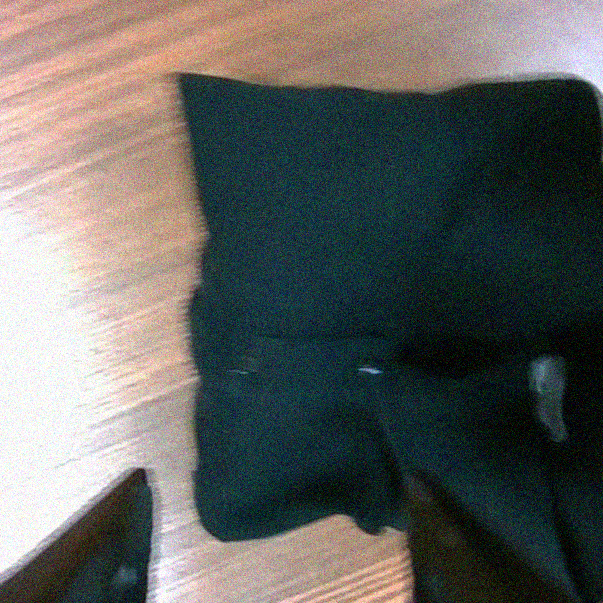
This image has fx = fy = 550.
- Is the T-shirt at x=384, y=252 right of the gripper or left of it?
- right
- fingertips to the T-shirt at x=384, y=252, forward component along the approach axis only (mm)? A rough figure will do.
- 158 mm
